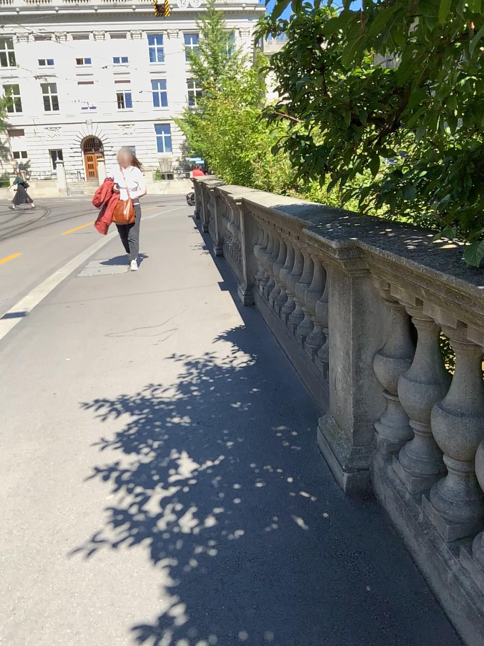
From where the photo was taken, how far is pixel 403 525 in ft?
6.12

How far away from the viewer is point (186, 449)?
8.76ft

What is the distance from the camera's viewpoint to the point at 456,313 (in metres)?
1.40

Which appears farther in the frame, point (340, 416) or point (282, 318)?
point (282, 318)

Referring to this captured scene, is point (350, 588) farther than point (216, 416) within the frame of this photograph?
No

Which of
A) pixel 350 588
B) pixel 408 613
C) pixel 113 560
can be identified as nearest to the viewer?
pixel 408 613

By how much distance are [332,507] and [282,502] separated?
0.67 feet

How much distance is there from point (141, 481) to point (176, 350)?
177 centimetres

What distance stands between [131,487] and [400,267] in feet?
5.04

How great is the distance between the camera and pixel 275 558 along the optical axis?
1898mm

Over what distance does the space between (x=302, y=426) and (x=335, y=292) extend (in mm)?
916

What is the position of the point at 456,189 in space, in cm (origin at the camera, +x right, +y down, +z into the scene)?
(75, -46, 188)

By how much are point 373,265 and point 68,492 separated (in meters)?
1.64

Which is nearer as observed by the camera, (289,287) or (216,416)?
(216,416)

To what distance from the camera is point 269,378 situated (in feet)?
11.4

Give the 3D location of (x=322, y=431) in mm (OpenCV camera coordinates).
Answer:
(364, 504, 2449)

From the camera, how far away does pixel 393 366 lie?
2059 millimetres

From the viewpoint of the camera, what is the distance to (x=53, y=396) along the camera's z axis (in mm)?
3414

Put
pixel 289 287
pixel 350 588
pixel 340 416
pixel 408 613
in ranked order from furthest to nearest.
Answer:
1. pixel 289 287
2. pixel 340 416
3. pixel 350 588
4. pixel 408 613

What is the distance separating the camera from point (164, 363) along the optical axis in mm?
3875

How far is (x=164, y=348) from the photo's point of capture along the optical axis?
4.20 metres

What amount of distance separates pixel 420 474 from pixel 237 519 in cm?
74

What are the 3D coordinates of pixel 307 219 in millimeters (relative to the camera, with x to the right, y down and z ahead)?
(318, -500, 2643)
